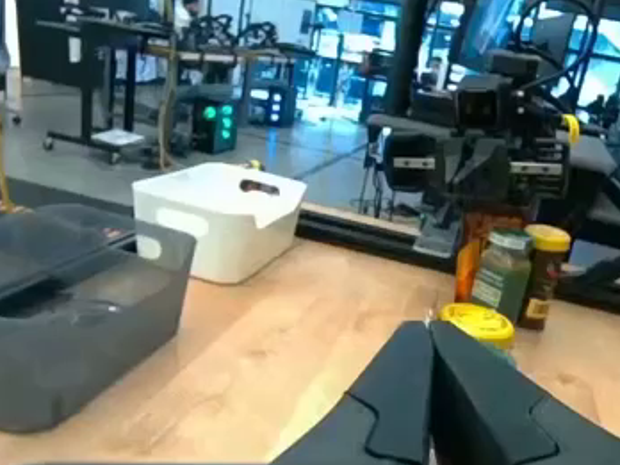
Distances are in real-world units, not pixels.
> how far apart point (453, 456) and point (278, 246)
0.622 m
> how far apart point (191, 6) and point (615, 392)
4.839 m
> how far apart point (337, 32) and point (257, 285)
4.773 m
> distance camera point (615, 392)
0.496 m
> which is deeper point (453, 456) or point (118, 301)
point (118, 301)
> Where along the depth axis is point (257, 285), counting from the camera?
0.620 m
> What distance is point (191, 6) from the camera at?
4.762 m
